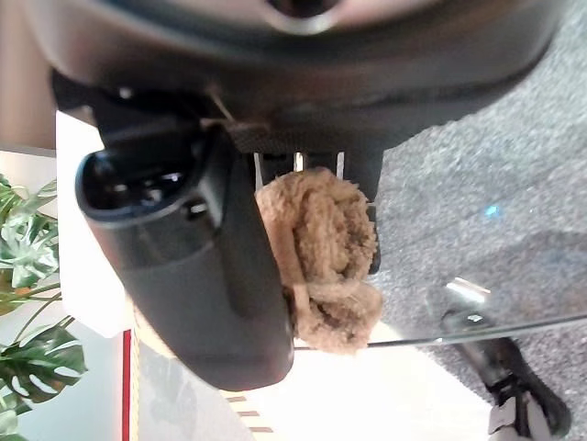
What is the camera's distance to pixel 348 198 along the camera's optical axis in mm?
82

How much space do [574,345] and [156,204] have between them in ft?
1.86

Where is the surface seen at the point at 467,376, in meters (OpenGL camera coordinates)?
(0.302, -0.251, -0.471)

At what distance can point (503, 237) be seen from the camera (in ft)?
1.40

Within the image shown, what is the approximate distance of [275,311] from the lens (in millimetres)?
75

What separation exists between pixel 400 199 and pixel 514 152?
0.18 m

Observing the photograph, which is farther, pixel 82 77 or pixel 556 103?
pixel 556 103

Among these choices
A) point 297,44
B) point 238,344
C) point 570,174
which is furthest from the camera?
point 570,174

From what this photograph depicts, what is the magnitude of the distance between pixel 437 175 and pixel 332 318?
0.47 m

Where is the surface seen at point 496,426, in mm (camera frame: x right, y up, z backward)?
(248, -238, -328)

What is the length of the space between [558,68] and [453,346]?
45.5 centimetres

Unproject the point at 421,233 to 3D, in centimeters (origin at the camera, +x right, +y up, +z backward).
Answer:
(23.1, -0.9, -48.8)

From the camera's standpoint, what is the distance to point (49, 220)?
1.02m

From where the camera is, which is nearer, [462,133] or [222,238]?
[222,238]

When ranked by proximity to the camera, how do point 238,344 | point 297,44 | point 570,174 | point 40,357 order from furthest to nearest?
point 40,357 → point 570,174 → point 238,344 → point 297,44

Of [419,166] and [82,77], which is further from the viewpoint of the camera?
[419,166]

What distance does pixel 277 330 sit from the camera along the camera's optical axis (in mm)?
77

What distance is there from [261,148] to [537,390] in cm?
52.2

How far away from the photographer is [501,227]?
42.7cm

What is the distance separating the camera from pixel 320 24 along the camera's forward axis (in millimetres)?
38

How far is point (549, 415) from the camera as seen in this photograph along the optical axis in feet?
1.19

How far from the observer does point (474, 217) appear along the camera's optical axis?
1.454 ft

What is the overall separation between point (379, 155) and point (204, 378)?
0.09 meters
